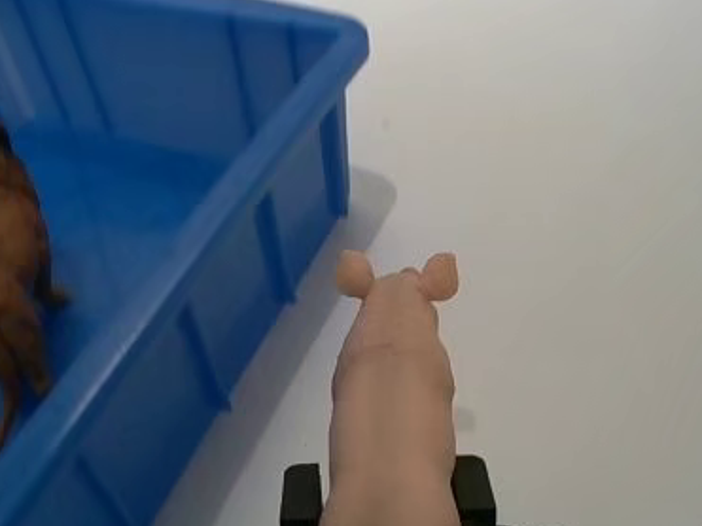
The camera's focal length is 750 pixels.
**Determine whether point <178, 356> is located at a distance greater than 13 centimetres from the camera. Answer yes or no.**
Yes.

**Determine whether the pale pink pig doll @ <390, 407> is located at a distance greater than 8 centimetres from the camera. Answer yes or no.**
Yes.

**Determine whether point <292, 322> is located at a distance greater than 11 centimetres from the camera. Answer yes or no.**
Yes.

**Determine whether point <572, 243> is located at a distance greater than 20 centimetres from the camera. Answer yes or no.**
Yes.

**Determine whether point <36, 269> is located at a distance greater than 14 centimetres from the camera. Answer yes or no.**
Yes.

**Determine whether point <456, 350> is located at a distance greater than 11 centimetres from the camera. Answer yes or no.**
Yes.

